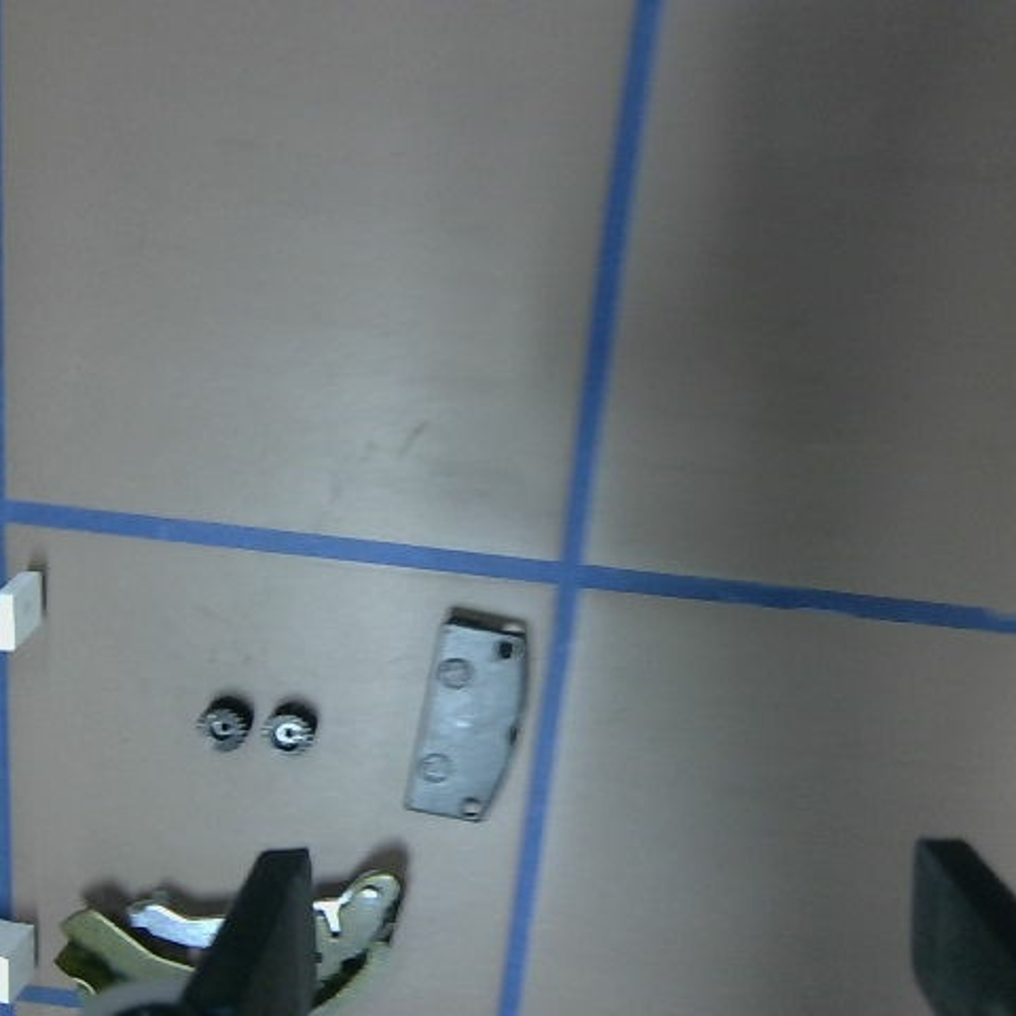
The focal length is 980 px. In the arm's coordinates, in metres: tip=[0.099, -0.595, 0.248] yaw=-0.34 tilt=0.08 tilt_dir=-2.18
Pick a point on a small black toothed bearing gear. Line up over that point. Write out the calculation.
Small black toothed bearing gear: pixel (225, 720)
Spot straight below the gripper: (577, 534)
Gap right in the picture: about -0.153 m
Gap up in the picture: about -0.078 m
Picture right, in the arm's axes = (cos(yaw), sin(yaw)) = (cos(-0.34), sin(-0.34)) = (0.943, -0.333)
Picture up, in the arm's axes = (-sin(yaw), cos(yaw)) = (0.333, 0.943)
Move = gap right * picture right + gap up * picture up = -0.153 * (0.943, -0.333) + (-0.078) * (0.333, 0.943) = (-0.170, -0.023) m
Goal = tip + move = (0.099, -0.595) + (-0.170, -0.023) = (-0.071, -0.618) m
Distance to move = sqrt((-0.170)^2 + (-0.023)^2) = 0.172 m
Lined up before moving (within 0.02 m)? 0.172 >= 0.02, so no
